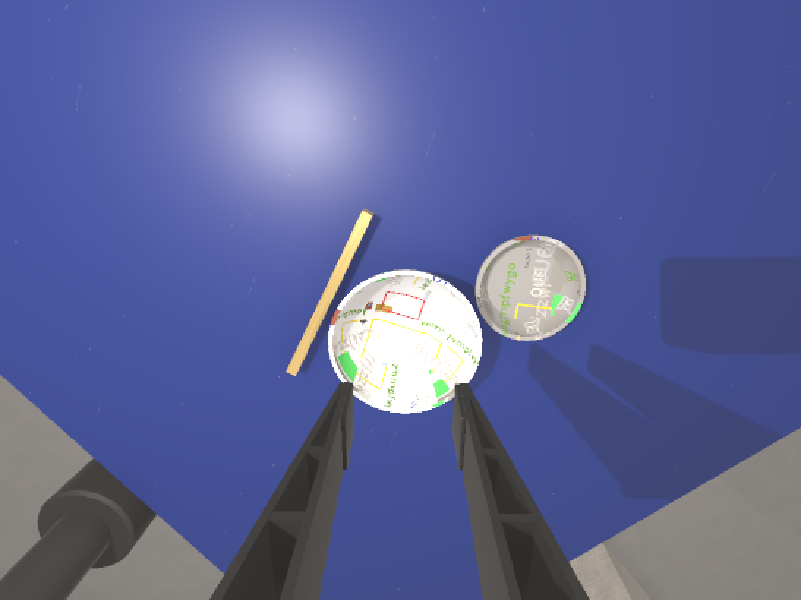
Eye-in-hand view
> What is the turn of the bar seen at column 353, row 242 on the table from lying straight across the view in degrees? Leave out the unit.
64
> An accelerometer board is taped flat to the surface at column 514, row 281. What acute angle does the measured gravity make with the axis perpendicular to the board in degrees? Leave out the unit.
0
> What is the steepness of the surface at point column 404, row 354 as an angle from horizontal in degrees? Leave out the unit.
41
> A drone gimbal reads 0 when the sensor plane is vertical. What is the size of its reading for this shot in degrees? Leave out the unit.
71
